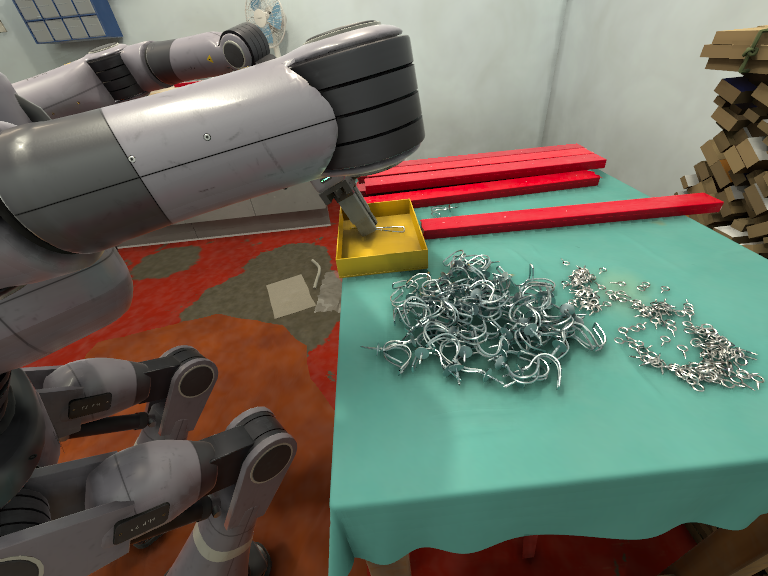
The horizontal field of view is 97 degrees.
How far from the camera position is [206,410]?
1.186 m

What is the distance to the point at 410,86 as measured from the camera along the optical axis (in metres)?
0.221

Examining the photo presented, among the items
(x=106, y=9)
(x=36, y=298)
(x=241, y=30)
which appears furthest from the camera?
(x=106, y=9)

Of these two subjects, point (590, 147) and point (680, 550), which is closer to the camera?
point (680, 550)

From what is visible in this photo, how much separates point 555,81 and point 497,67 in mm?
409

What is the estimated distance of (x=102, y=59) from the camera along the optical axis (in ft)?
1.961

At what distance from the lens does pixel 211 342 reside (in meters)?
1.466

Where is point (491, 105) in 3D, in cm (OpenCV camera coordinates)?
(75.4, -128.0, 237.8)

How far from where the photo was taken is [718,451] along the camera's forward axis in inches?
10.20

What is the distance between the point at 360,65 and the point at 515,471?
0.985 feet

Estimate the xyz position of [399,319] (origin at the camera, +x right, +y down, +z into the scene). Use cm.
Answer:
(1.8, 3.7, 39.8)

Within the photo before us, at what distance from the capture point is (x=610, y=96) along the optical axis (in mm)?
1789

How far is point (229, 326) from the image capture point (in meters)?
1.542

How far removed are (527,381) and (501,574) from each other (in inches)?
28.46

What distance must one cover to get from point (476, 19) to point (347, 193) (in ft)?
7.479

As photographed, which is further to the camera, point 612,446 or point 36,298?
point 36,298

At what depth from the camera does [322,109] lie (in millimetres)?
207

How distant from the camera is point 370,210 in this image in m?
0.633

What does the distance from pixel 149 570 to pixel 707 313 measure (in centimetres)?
122.4

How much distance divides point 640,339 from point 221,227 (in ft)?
7.818

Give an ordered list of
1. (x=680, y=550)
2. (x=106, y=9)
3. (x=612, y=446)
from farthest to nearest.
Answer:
(x=106, y=9), (x=680, y=550), (x=612, y=446)

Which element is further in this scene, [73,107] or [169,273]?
[169,273]

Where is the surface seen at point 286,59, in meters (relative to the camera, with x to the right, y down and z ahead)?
(-0.060, -0.141, 0.209)
